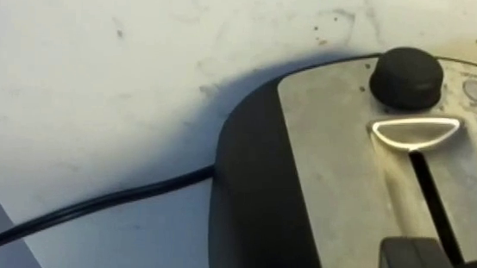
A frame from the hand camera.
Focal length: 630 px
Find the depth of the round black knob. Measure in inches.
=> 9.6 inches
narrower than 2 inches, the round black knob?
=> yes
